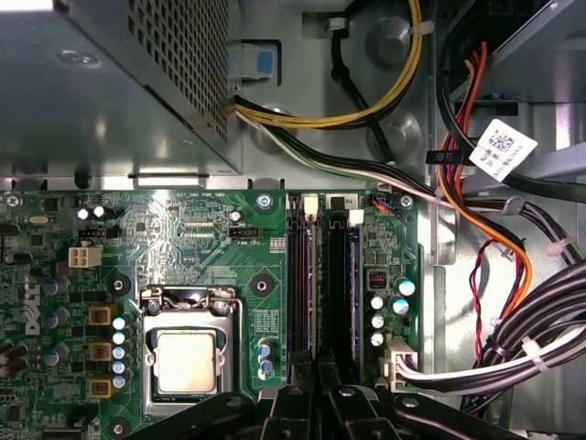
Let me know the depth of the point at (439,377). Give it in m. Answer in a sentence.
It's 0.140 metres away.
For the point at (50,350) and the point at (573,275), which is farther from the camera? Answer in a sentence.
I'd go with the point at (50,350).
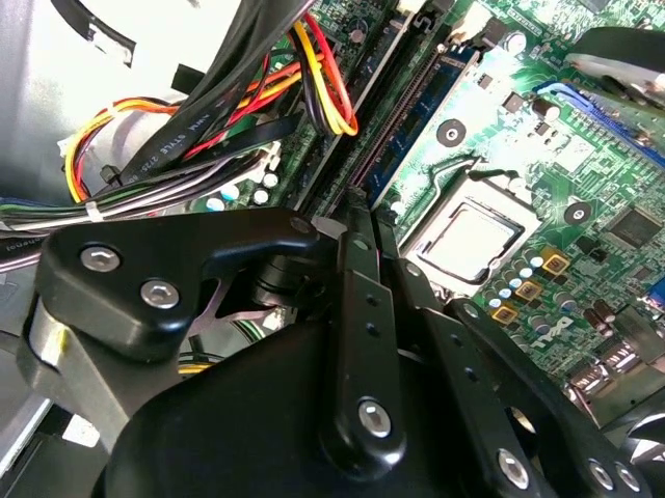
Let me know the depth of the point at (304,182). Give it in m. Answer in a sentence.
It's 0.155 metres away.
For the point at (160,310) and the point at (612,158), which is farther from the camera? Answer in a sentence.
I'd go with the point at (612,158).
